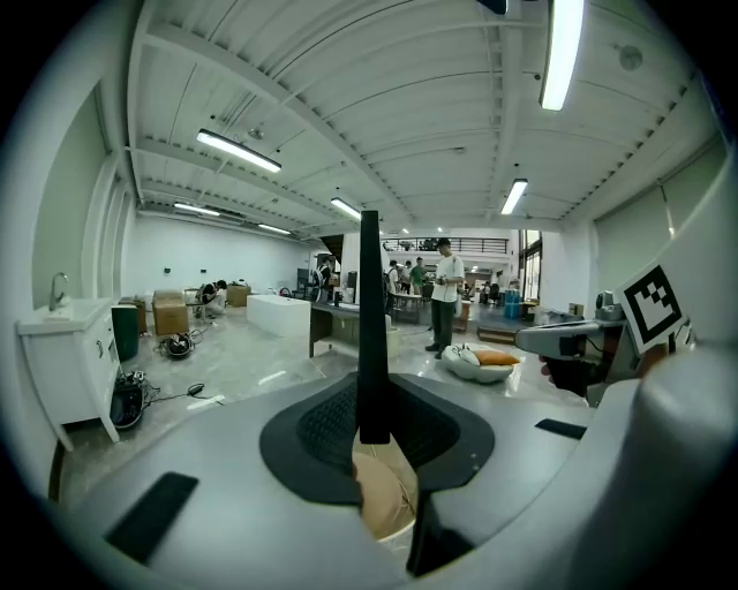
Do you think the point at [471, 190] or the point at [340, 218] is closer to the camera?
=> The point at [471, 190].
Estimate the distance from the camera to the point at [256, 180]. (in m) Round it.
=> 2.6 m.
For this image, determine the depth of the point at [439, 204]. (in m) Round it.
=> 3.6 m.
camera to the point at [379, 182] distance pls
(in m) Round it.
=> 2.8 m.
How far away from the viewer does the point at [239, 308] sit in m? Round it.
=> 4.6 m.
